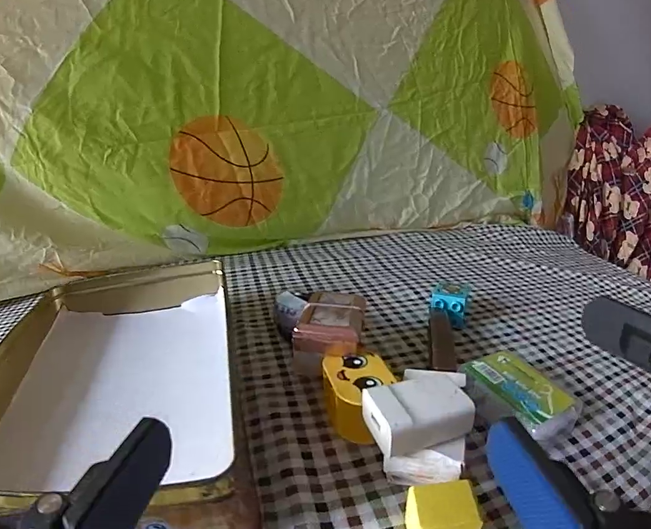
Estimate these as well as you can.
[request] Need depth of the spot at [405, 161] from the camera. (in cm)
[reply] The spot at [405, 161] sits about 59.1 cm away.
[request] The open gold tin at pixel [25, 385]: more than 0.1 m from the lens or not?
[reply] yes
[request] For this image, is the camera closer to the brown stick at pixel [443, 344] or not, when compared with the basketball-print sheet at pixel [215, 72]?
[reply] yes
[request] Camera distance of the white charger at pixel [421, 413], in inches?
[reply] Close to 6.4 in.
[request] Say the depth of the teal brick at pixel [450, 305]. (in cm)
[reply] Maybe 32.7 cm.
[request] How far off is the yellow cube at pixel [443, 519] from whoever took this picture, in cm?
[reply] I'd estimate 12.3 cm.
